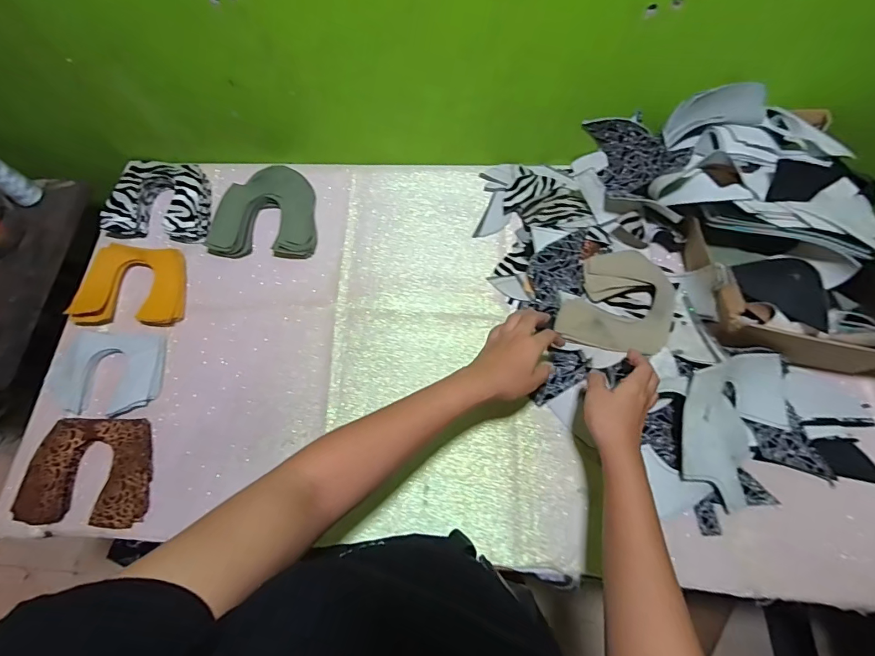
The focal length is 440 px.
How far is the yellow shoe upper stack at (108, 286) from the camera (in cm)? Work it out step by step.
Edges: (69, 305), (185, 305)
Real size ~ 18.0 cm
Size in the image = 185 - 69 = 116 px
Distance = focal length * real size / size in the image = 440 * 18.0 / 116 = 68.3 cm
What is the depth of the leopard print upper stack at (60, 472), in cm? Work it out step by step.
Edges: (22, 478), (152, 478)
Real size ~ 17.5 cm
Size in the image = 152 - 22 = 130 px
Distance = focal length * real size / size in the image = 440 * 17.5 / 130 = 59.2 cm
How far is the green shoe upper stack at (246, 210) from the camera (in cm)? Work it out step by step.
Edges: (206, 237), (317, 237)
Real size ~ 18.2 cm
Size in the image = 317 - 206 = 111 px
Distance = focal length * real size / size in the image = 440 * 18.2 / 111 = 72.1 cm
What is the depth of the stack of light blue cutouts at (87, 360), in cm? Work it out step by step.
Edges: (50, 375), (163, 375)
Real size ~ 16.4 cm
Size in the image = 163 - 50 = 113 px
Distance = focal length * real size / size in the image = 440 * 16.4 / 113 = 63.9 cm
